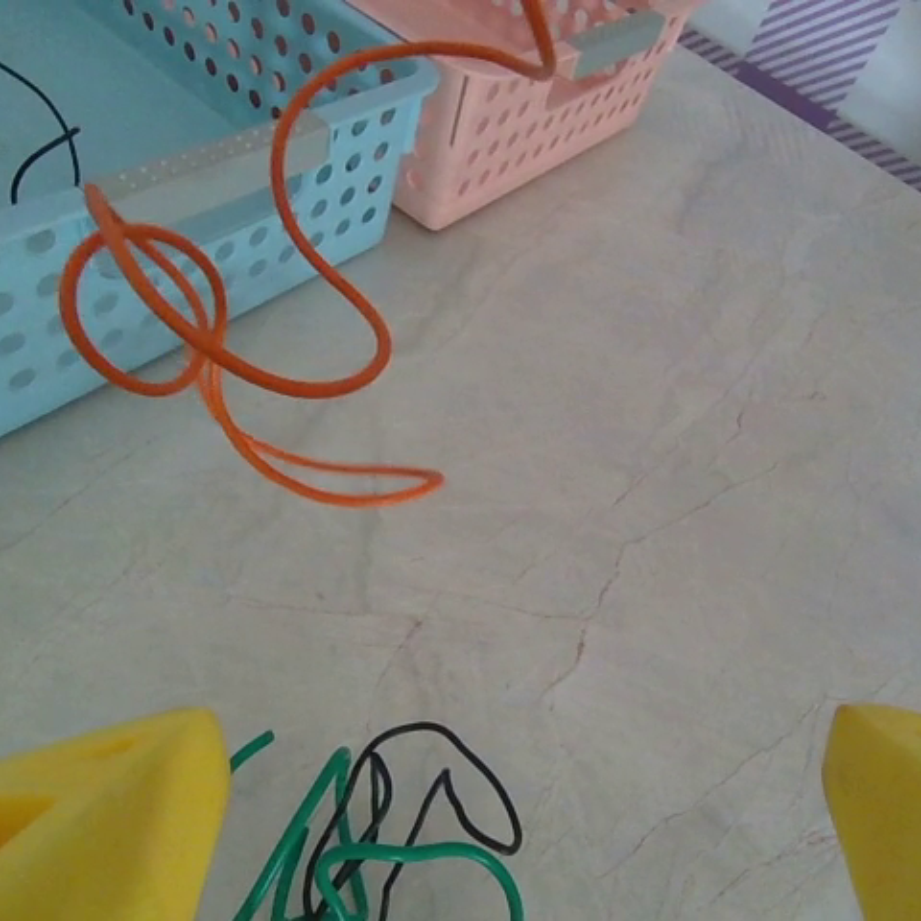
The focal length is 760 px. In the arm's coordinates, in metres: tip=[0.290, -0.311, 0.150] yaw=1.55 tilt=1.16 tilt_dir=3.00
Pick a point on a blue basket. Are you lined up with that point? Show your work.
Blue basket: pixel (31, 327)
Spot straight below the gripper: (393, 919)
Error right in the image ≈ -0.123 m
Error up in the image ≈ 0.134 m
Image right, in the arm's axes = (cos(yaw), sin(yaw)) = (cos(1.55), sin(1.55)) = (0.021, 1.000)
Image up, in the arm's axes = (-sin(yaw), cos(yaw)) = (-1.000, 0.021)
Move = error right × image right + error up × image up = -0.123 × (0.021, 1.000) + 0.134 × (-1.000, 0.021) = (-0.137, -0.120) m
Goal = tip + move = (0.290, -0.311) + (-0.137, -0.120) = (0.153, -0.431) m
Distance to move = √((-0.137)² + (-0.120)²) = 0.182 m
Lined up (within 0.02 m)? 0.182 ≥ 0.02, so no
